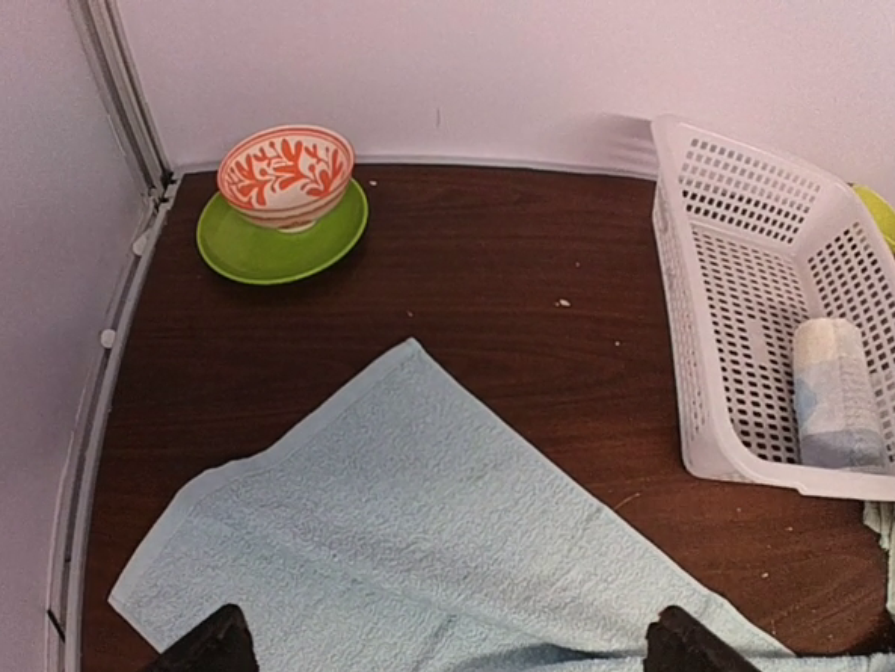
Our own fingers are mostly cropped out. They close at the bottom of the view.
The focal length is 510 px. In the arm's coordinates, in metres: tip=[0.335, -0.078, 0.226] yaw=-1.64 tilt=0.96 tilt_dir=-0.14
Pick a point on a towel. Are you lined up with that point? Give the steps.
Towel: at (836, 414)
Going straight down, the gripper lands at: (418, 645)
Gap right in the image ≈ 0.324 m
Gap up in the image ≈ 0.139 m
Image right, in the arm's axes = (cos(yaw), sin(yaw)) = (cos(-1.64), sin(-1.64)) = (-0.069, -0.998)
Image up, in the arm's axes = (-sin(yaw), cos(yaw)) = (0.998, -0.069)
Move = gap right × image right + gap up × image up = 0.324 × (-0.069, -0.998) + 0.139 × (0.998, -0.069) = (0.116, -0.333) m
Target = tip + move = (0.335, -0.078) + (0.116, -0.333) = (0.451, -0.411) m
Distance to move = √(0.116² + (-0.333)²) = 0.353 m
Lined up (within 0.02 m)? 0.353 ≥ 0.02, so no
